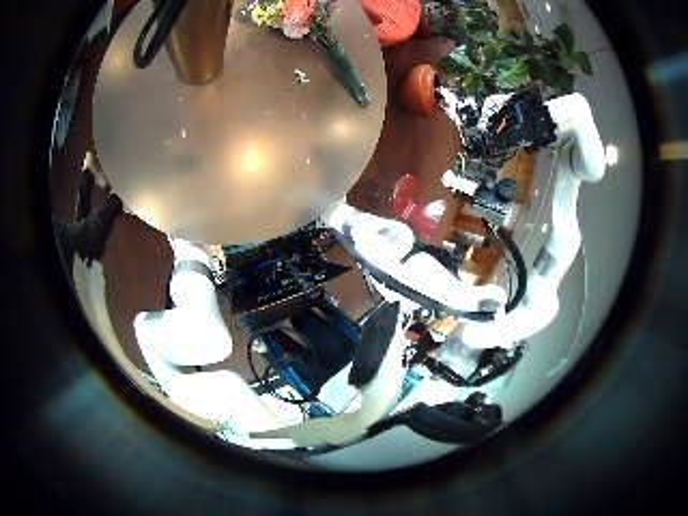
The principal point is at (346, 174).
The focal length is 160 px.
Query: What is the depth value of the spot at pixel 231,235?
Result: Maybe 31.0 cm.
Query: So how far is the spot at pixel 330,175 from the spot at pixel 209,102?
Result: Just about 35.6 cm.
Query: Tell me how far it is between the spot at pixel 231,235 and the spot at pixel 355,289.
Result: My estimate is 236.4 cm.
